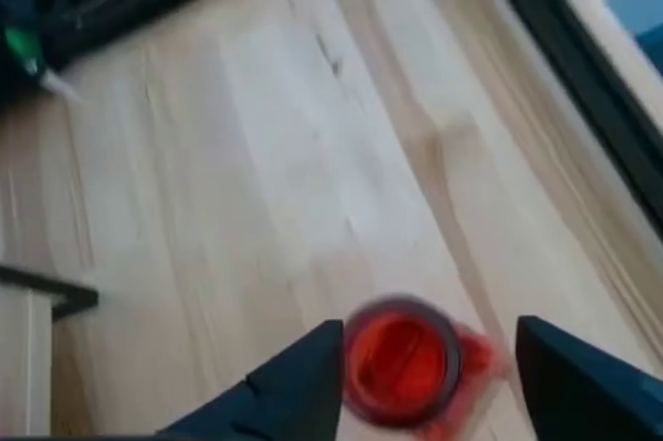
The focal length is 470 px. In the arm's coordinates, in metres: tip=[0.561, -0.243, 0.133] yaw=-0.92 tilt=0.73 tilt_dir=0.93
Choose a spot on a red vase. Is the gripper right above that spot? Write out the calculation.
Red vase: pixel (401, 362)
Spot straight below the gripper: (443, 349)
Offset right in the picture ≈ -0.013 m
Offset up in the picture ≈ -0.003 m
Picture right, in the arm's axes = (cos(yaw), sin(yaw)) = (cos(-0.92), sin(-0.92)) = (0.606, -0.796)
Picture up, in the arm's axes = (-sin(yaw), cos(yaw)) = (0.796, 0.606)
Move = offset right × picture right + offset up × picture up = -0.013 × (0.606, -0.796) + (-0.003) × (0.796, 0.606) = (-0.010, 0.009) m
Goal = tip + move = (0.561, -0.243) + (-0.010, 0.009) = (0.551, -0.234) m
Length of the move = √((-0.010)² + 0.009²) = 0.013 m
Lined up (within 0.02 m)? 0.013 < 0.02, so yes
